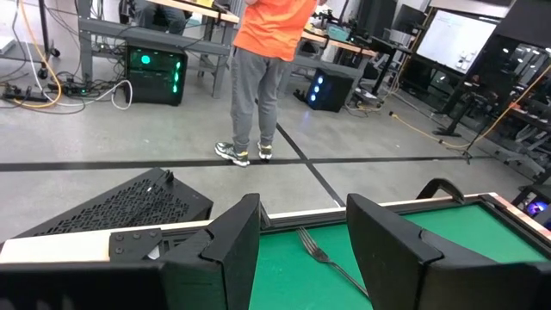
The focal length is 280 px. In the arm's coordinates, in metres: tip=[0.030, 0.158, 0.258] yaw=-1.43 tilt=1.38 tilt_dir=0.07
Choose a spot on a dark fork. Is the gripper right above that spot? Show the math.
Dark fork: at (323, 253)
Going straight down, the gripper lands: below the image
Error right in the image ≈ 0.153 m
Error up in the image ≈ 0.226 m
Image right, in the arm's axes = (cos(yaw), sin(yaw)) = (cos(-1.43), sin(-1.43)) = (0.140, -0.990)
Image up, in the arm's axes = (-sin(yaw), cos(yaw)) = (0.990, 0.140)
Move = error right × image right + error up × image up = 0.153 × (0.140, -0.990) + 0.226 × (0.990, 0.140) = (0.245, -0.120) m
Target = tip + move = (0.030, 0.158) + (0.245, -0.120) = (0.275, 0.038) m
Distance to move = √(0.245² + (-0.120)²) = 0.273 m
Lined up (within 0.02 m)? 0.273 ≥ 0.02, so no
